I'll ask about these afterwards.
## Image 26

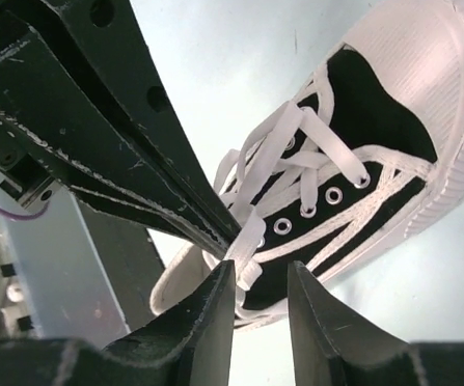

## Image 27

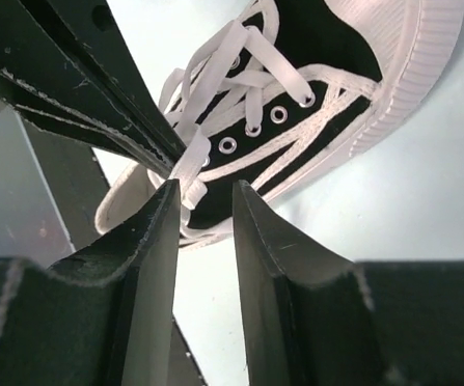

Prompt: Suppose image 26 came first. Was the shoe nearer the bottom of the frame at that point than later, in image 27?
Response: yes

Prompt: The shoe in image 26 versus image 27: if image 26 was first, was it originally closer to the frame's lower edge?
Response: yes

